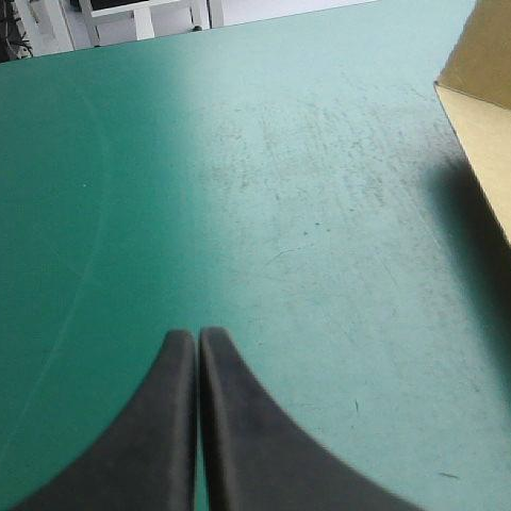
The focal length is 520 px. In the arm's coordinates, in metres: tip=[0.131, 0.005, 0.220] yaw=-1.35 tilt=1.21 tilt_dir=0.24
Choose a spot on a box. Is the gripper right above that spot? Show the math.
Box: pixel (497, 116)
Where the gripper would land: below the image
Gap right in the image ≈ 0.218 m
Gap up in the image ≈ 0.271 m
Image right, in the arm's axes = (cos(yaw), sin(yaw)) = (cos(-1.35), sin(-1.35)) = (0.219, -0.976)
Image up, in the arm's axes = (-sin(yaw), cos(yaw)) = (0.976, 0.219)
Move = gap right × image right + gap up × image up = 0.218 × (0.219, -0.976) + 0.271 × (0.976, 0.219) = (0.312, -0.153) m
New position = tip + move = (0.131, 0.005) + (0.312, -0.153) = (0.443, -0.148) m
Length of the move = √(0.312² + (-0.153)²) = 0.347 m
Lined up (within 0.02 m)? 0.347 ≥ 0.02, so no
